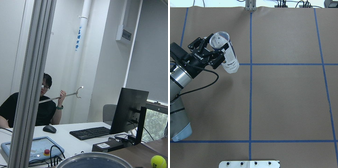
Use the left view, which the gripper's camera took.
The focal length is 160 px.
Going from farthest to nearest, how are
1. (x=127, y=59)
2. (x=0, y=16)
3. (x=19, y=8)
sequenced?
(x=127, y=59)
(x=19, y=8)
(x=0, y=16)

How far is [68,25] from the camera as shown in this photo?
2730 mm

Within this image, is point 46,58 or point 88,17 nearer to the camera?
point 46,58

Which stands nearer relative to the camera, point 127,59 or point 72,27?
point 72,27

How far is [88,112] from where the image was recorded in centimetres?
248.1

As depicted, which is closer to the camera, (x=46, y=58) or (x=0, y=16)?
(x=46, y=58)

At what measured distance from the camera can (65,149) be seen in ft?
3.335

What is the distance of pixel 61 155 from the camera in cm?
91.4

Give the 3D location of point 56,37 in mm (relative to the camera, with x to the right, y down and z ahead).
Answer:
(-443, -743, 2620)

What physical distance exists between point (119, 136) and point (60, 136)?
0.546 metres

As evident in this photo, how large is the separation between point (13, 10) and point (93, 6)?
49.76 inches

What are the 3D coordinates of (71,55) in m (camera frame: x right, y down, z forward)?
(-0.211, -0.505, 2.837)

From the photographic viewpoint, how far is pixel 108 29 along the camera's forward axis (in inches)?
101.29

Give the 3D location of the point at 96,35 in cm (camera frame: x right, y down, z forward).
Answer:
(19.2, -77.4, 259.8)

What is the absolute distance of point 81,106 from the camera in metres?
2.587

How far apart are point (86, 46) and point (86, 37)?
0.156 metres

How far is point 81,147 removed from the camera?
108.1 cm

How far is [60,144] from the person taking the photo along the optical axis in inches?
42.25

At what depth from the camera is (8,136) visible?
1050 mm

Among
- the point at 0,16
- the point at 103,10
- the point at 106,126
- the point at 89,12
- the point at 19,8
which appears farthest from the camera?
the point at 89,12

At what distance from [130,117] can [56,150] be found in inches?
23.35

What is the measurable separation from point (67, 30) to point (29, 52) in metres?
2.373

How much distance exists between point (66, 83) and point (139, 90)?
1751 mm
